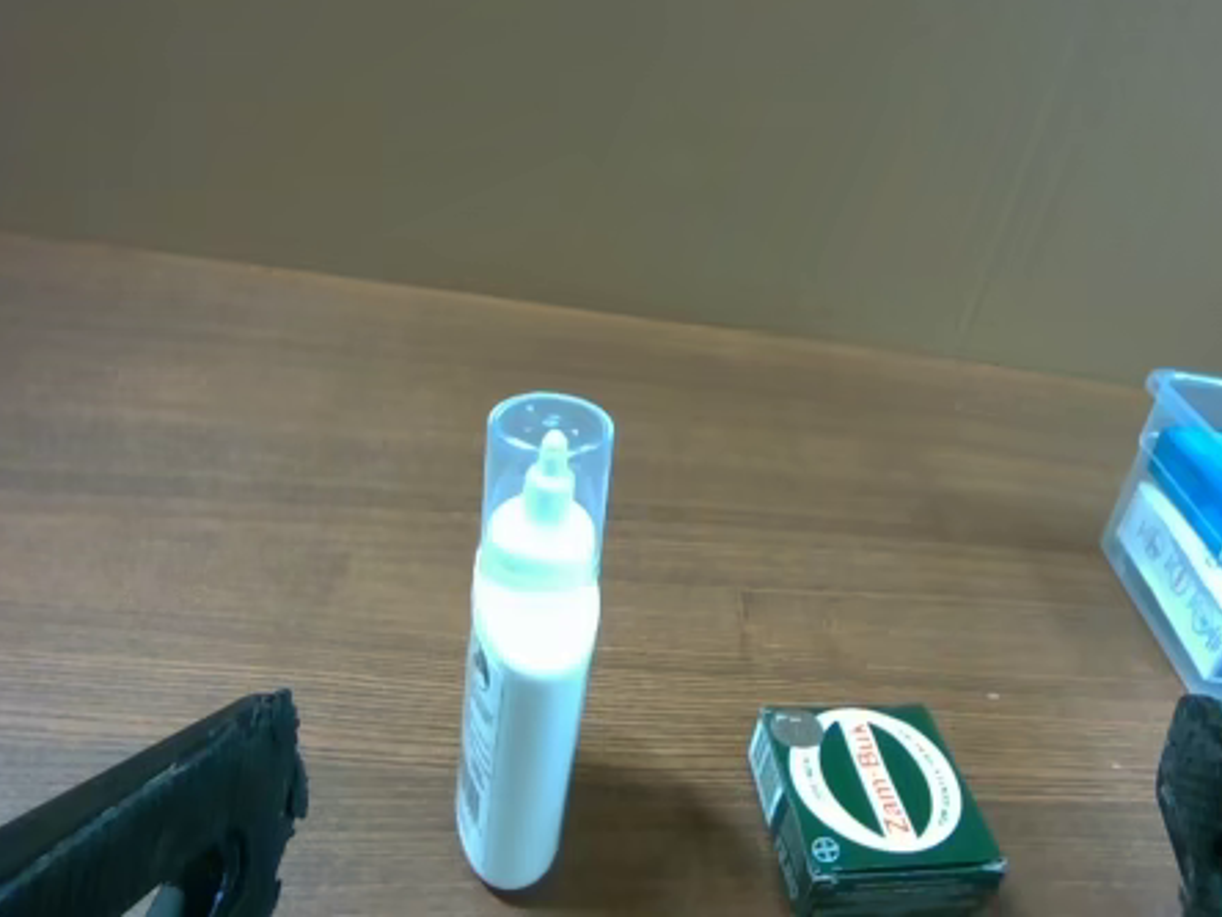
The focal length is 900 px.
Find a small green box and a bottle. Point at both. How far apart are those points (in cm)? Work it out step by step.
Small green box: at (884, 846), depth ~ 26.0 cm
Bottle: at (549, 447), depth ~ 19.4 cm
Offset across the image ~ 14.5 cm
Depth offset = 26.0 - 19.4 = 6.6 cm
Total distance = sqrt(offset across the image**2 + depth offset**2) = sqrt(14.5**2 + 6.6**2) = 15.9 cm
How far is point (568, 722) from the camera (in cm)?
22.3
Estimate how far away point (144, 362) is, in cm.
45.0
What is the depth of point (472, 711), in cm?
22.6
